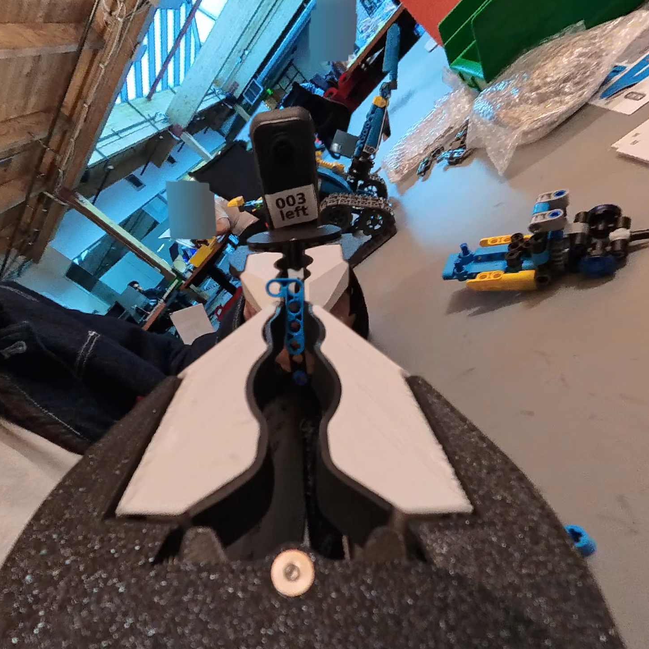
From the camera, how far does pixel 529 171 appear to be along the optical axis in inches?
12.87

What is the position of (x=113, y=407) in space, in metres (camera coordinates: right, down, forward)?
(-0.242, 0.095, 0.387)

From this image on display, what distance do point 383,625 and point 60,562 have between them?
49 mm

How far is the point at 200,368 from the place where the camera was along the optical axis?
0.313ft

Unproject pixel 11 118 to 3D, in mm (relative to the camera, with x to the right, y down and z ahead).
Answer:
(-3546, -2312, 3916)

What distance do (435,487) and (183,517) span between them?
0.151 feet

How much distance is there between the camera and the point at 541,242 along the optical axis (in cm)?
20.6

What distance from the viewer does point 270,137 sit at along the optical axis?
257 millimetres

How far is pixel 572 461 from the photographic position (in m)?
0.157

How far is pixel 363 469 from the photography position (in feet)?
0.230

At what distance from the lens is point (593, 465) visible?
15.1 centimetres

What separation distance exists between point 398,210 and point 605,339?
1.166 ft

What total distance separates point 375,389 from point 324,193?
1.389ft

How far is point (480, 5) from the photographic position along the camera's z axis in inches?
20.67

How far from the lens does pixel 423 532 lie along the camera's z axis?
0.060 m

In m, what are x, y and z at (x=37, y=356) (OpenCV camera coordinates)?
(-0.295, 0.034, 0.344)

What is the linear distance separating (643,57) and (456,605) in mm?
432

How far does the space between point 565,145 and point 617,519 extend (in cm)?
29.4
